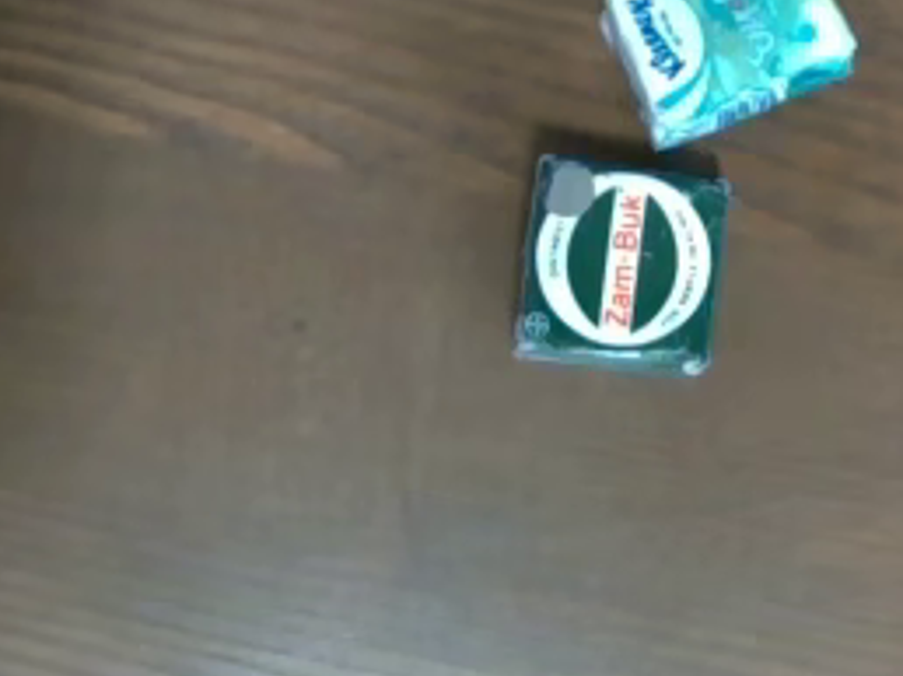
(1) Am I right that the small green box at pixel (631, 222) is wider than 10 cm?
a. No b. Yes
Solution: a
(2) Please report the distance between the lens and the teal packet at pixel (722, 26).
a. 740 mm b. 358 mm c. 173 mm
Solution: b
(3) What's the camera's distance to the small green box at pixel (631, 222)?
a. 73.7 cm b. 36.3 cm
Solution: b
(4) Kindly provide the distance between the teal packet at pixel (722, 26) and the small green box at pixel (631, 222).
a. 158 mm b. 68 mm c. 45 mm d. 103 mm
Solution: b
